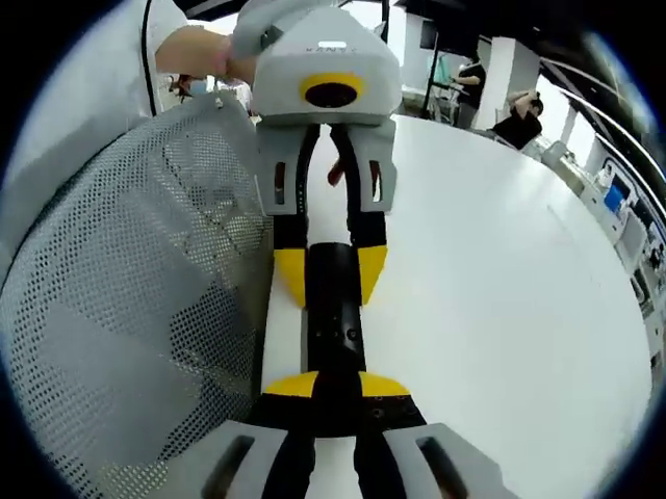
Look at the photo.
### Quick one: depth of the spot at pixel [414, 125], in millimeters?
about 519 millimeters

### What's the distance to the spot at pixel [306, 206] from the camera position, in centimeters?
about 15.1 centimeters

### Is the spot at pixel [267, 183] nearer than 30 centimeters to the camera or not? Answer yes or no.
yes

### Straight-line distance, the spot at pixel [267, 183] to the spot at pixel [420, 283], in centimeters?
about 14.9 centimeters

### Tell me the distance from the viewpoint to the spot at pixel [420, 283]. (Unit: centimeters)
about 18.5 centimeters

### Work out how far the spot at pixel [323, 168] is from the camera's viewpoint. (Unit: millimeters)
about 303 millimeters

